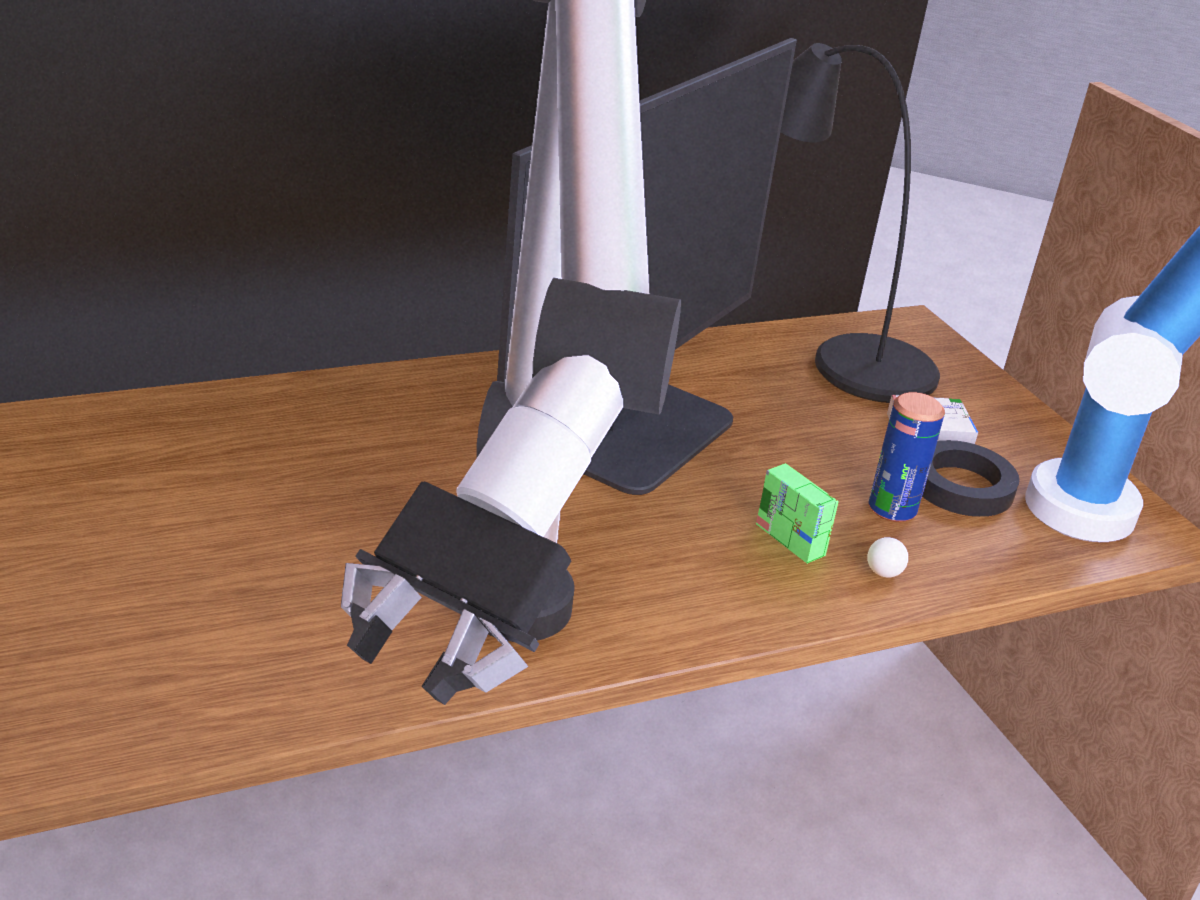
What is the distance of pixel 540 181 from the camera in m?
1.061

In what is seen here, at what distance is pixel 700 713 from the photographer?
215.1 centimetres

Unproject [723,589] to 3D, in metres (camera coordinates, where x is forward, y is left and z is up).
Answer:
(1.327, -0.120, -0.136)

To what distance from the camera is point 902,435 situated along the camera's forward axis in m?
1.397

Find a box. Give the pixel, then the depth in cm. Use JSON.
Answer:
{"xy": [796, 513], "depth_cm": 136.8}

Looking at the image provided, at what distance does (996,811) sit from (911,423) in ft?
2.978

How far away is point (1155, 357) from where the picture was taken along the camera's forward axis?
134.3cm

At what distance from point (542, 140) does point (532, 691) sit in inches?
18.33

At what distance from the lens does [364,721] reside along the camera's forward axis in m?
1.130

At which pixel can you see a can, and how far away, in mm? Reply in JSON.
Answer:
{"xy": [906, 456], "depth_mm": 1406}

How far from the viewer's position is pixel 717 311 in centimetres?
162.7

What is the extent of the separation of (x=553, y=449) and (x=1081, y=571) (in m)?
0.800

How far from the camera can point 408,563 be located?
821 millimetres

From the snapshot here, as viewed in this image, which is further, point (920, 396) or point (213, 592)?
point (920, 396)

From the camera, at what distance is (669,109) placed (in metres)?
1.335

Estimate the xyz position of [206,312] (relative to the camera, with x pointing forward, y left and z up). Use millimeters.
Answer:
(1681, 484, 169)

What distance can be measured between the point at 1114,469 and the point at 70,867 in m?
1.388

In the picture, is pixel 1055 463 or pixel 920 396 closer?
pixel 920 396

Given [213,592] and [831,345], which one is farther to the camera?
[831,345]
